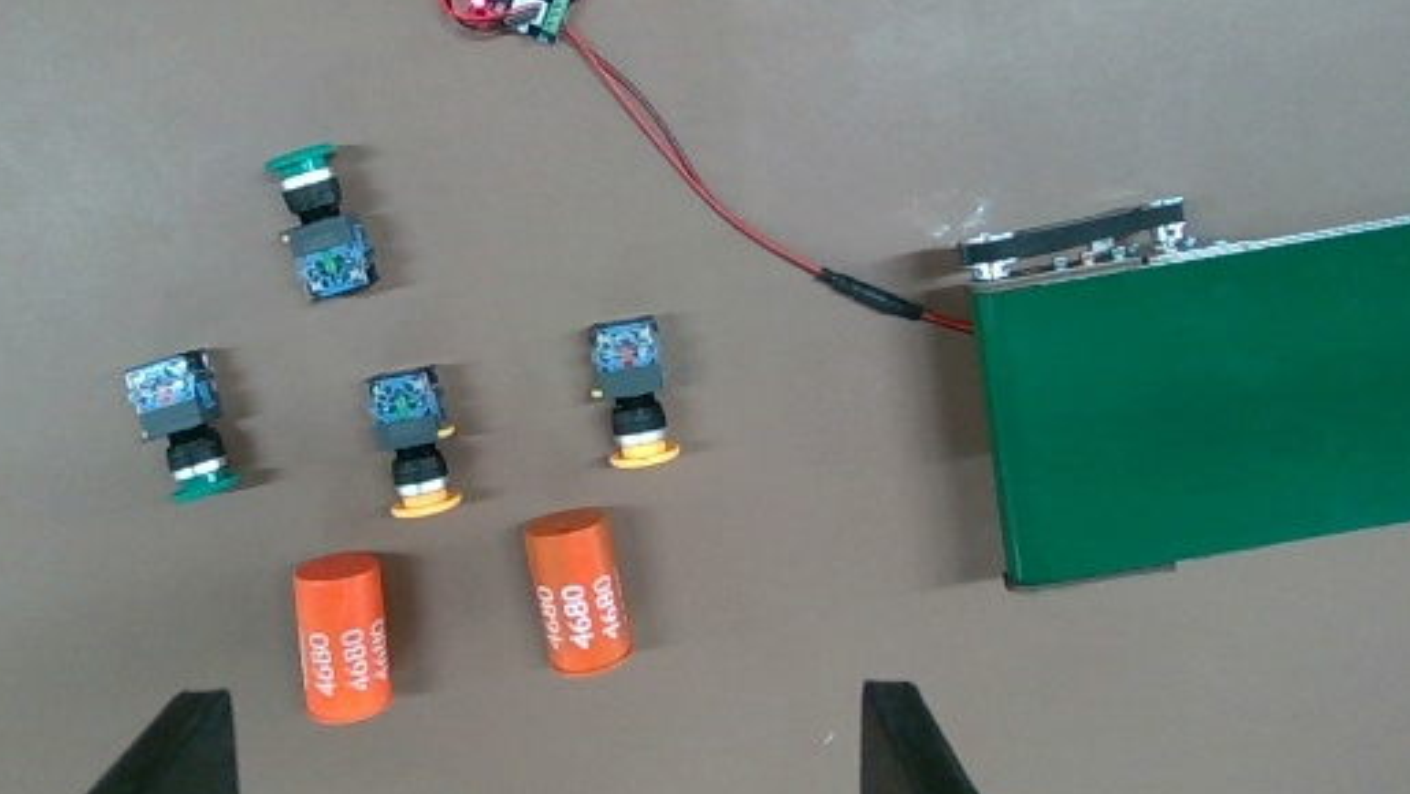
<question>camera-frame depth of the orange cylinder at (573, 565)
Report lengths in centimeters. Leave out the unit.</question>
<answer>55.7</answer>
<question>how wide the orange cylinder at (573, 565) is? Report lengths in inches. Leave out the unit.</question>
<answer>1.8</answer>
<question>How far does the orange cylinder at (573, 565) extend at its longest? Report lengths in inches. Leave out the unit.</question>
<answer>3.3</answer>
